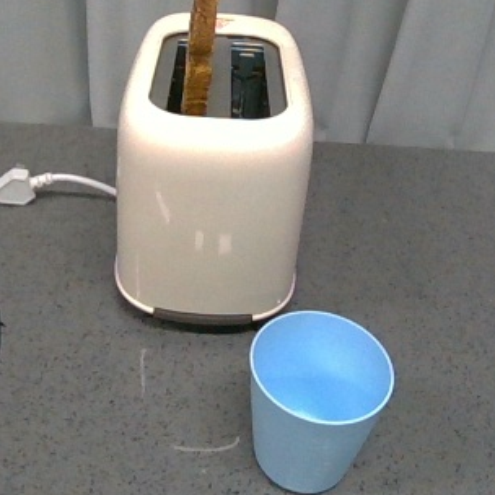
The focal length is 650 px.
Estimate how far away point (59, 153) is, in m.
0.682
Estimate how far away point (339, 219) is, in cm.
60.8
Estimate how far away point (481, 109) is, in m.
0.706
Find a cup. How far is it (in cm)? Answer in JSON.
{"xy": [321, 370], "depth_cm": 39.9}
